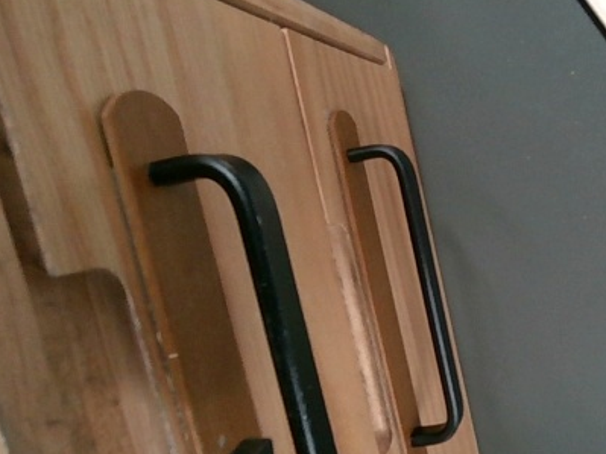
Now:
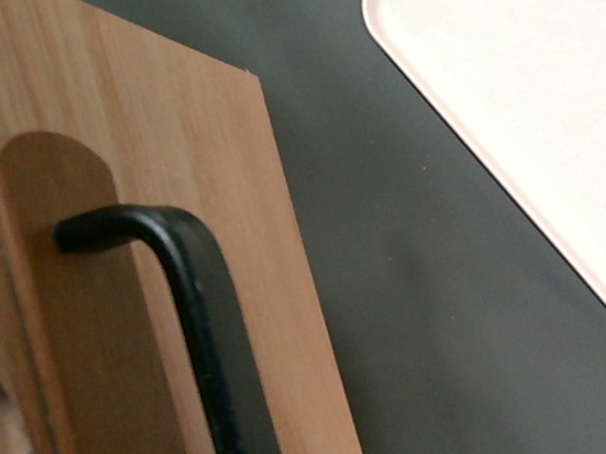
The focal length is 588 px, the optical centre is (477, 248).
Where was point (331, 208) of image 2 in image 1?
[473, 104]
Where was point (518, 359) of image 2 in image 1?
out of view
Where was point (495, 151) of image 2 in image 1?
out of view
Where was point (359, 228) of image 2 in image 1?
[500, 125]
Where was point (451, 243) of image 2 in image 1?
[592, 146]
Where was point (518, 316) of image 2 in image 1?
out of view
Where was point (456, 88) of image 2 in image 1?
out of view
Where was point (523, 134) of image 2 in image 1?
out of view
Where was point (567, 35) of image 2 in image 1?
out of view
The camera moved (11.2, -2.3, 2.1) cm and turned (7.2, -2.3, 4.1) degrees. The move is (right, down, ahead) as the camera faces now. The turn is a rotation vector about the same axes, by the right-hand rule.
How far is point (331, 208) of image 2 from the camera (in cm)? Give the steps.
Same point in image 1: (473, 104)
Lens distortion: small
Without the rotation = (473, 104) rotated by (-7.2, 2.3, -4.1) degrees = (489, 180)
Parallax in x = 489 - 331 = 158 px
Pixels from centre = 489 - 477 = 12 px
Depth = (focal length * move right - pixels from centre * move ahead) / parallax = (588 * 11.2 - 12 * 2.1) / 158 = (6585.6 - 25.2) / 158 = 6560.4 / 158 = 41.5 cm
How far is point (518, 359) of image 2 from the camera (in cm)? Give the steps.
Same point in image 1: out of view, so can't triangulate
Estimated depth ~ 38.9 cm
